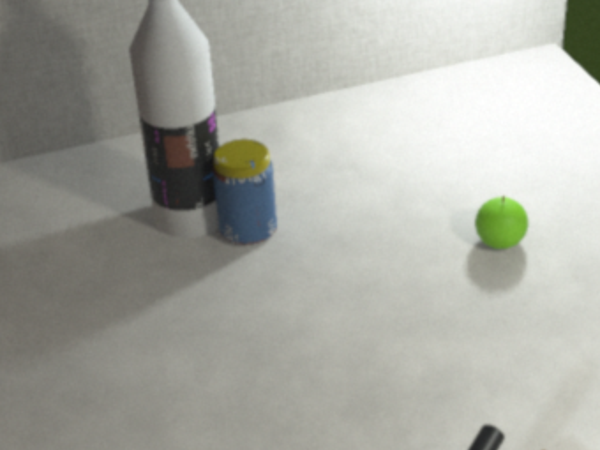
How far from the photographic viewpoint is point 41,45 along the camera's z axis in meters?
1.598

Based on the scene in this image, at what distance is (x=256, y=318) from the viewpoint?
4.582 feet

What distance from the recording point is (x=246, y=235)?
1.488m

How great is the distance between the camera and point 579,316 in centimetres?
137.3

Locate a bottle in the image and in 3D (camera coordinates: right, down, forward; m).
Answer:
[175,113], at (-0.138, -0.123, 1.419)

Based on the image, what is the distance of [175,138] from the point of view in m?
1.438

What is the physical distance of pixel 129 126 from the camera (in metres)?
1.704

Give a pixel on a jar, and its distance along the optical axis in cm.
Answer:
(244, 191), 145.0 cm

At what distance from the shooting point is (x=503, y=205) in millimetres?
1448
